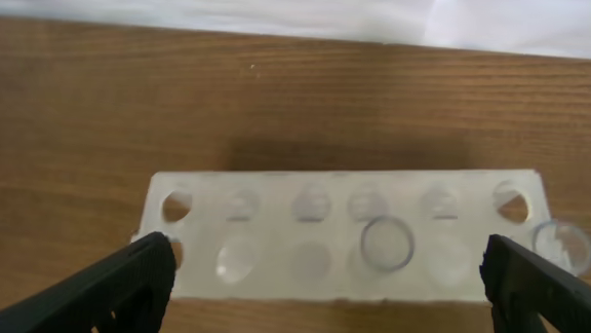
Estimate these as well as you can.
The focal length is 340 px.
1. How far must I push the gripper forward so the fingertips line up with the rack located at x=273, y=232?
Approx. 3.5 centimetres.
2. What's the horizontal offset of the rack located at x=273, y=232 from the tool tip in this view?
Left: 2.7 centimetres.
